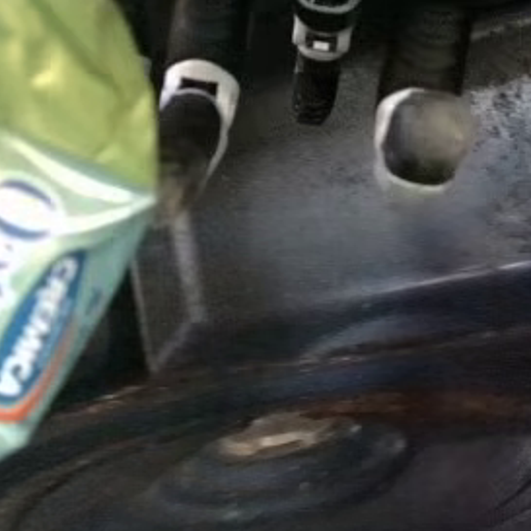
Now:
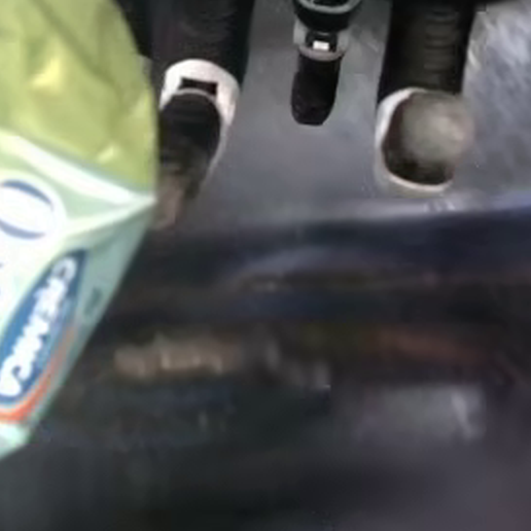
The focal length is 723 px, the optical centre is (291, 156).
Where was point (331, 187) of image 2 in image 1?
[391, 261]
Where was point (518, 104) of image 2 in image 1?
out of view
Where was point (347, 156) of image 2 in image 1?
[402, 232]
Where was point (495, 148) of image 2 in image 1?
out of view
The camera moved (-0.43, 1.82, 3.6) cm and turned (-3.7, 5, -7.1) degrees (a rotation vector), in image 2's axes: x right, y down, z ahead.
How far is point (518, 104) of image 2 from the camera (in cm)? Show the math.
Match in image 1: out of view, so can't triangulate
Depth by eye ~ 28.2 cm
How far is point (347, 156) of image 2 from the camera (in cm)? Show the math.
Match in image 1: (402, 232)
Lens distortion: small
Without the rotation = (402, 232) rotated by (3.7, -5, 7.1) degrees = (331, 194)
Disparity in y = 194 - 156 = 38 px
Pixels from centre = 194 - 156 = 38 px
Depth = (focal length * move down - pixels from centre * move ahead) / disparity = (723 * 1.82 - 38 * 3.6) / 38 = (1315.86 - 136.8) / 38 = 1179.06 / 38 = 31.0 cm
